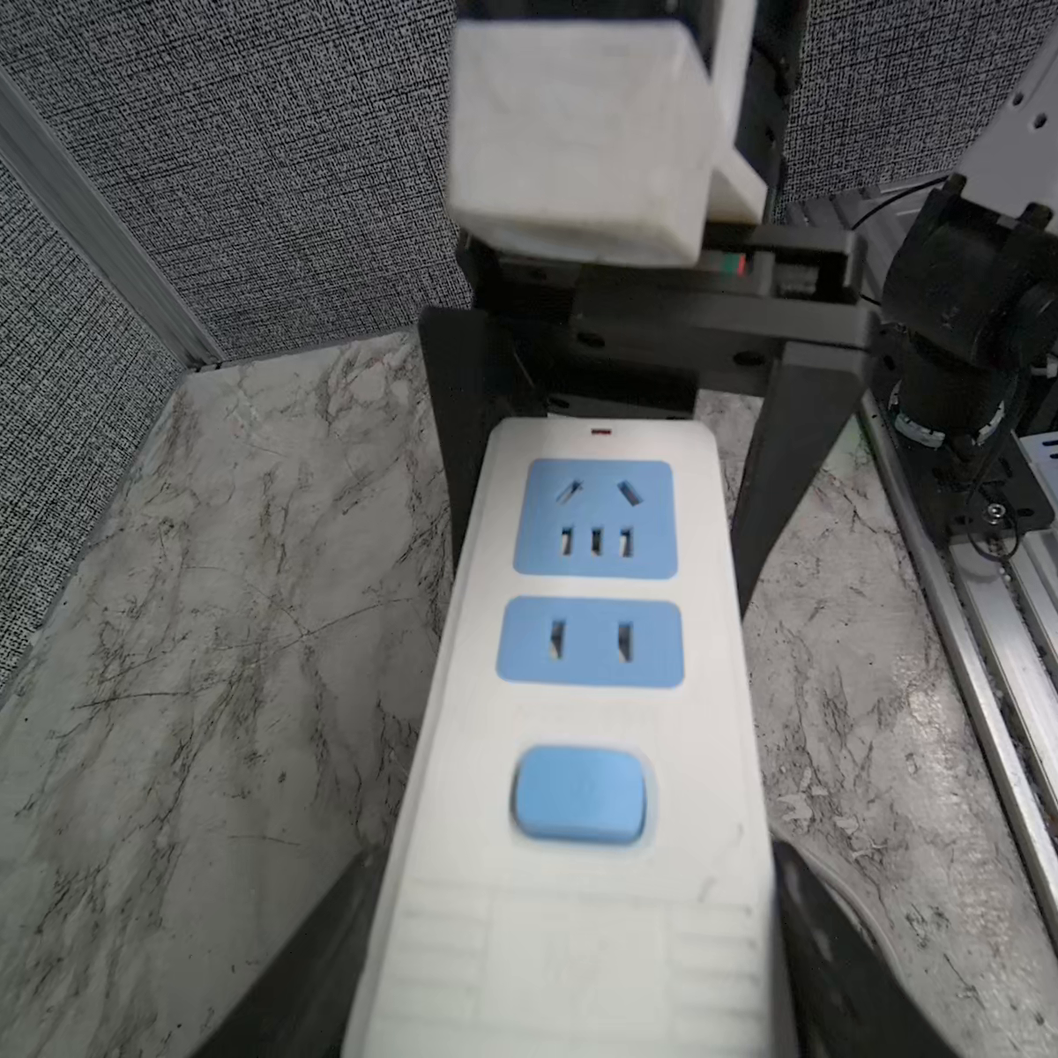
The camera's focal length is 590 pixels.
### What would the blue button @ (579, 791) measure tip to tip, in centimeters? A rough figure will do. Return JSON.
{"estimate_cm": 2}

